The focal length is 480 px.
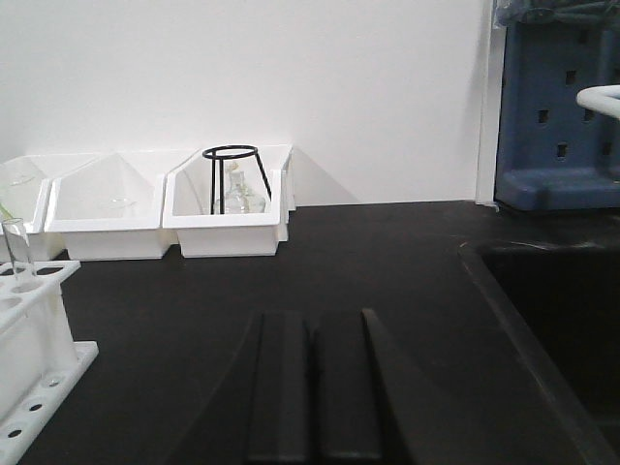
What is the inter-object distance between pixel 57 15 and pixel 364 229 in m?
0.593

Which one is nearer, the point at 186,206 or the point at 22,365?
the point at 22,365

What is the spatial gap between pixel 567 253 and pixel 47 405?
1.976ft

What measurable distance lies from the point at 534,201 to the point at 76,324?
0.627m

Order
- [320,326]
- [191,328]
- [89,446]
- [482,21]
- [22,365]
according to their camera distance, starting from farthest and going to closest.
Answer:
[482,21] → [191,328] → [22,365] → [89,446] → [320,326]

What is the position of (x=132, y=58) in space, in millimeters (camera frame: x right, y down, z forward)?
(-288, -259, 790)

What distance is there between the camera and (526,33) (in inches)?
28.12

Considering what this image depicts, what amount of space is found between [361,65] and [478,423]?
58.2 cm

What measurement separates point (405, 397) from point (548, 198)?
71.9 cm

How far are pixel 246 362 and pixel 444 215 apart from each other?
2.344 feet

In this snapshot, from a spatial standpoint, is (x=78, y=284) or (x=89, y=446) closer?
(x=89, y=446)

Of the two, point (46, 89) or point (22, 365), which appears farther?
point (46, 89)

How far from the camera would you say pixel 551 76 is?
73.6cm

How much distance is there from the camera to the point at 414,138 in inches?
31.96

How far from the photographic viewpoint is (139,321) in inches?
20.28

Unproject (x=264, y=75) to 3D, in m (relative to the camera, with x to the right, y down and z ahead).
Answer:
(-0.072, -0.233, 0.789)

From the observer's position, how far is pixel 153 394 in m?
0.403

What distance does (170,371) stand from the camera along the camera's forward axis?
16.97 inches

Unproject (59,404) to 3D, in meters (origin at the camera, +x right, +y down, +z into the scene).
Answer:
(-0.203, 0.153, 0.395)

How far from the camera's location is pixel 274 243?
650 millimetres

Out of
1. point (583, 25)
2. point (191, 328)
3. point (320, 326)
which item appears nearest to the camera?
point (320, 326)

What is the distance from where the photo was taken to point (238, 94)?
801 mm

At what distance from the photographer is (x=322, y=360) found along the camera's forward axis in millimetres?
93
